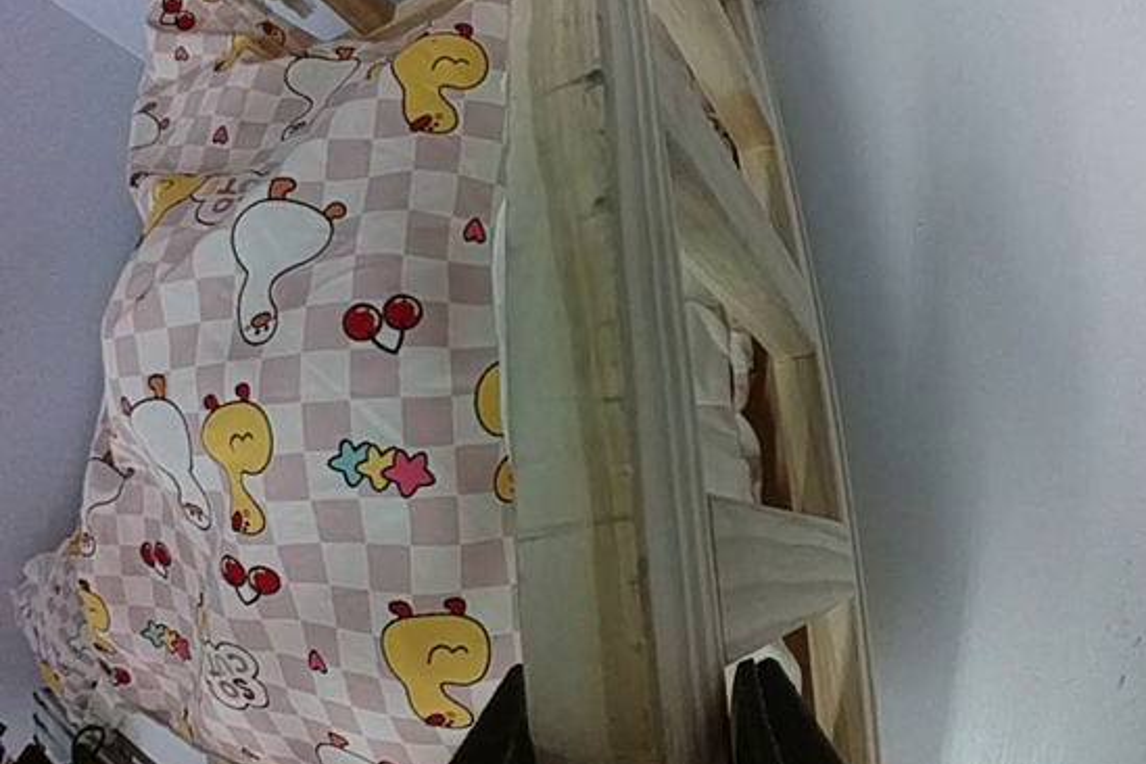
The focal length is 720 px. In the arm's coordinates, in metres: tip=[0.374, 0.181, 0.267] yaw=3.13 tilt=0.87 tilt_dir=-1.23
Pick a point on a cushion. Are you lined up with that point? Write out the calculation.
Cushion: pixel (316, 351)
Going straight down, the gripper lands at: (648, 694)
Gap right in the image ≈ -0.137 m
Gap up in the image ≈ 0.084 m
Image right, in the arm's axes = (cos(yaw), sin(yaw)) = (cos(3.13), sin(3.13)) = (-1.000, 0.012)
Image up, in the arm's axes = (-sin(yaw), cos(yaw)) = (-0.012, -1.000)
Move = gap right · image right + gap up · image up = -0.137 · (-1.000, 0.012) + 0.084 · (-0.012, -1.000) = (0.136, -0.086) m
Target = tip + move = (0.374, 0.181) + (0.136, -0.086) = (0.510, 0.095) m
Distance to move = √(0.136² + (-0.086)²) = 0.161 m
Lined up (within 0.02 m)? 0.161 ≥ 0.02, so no
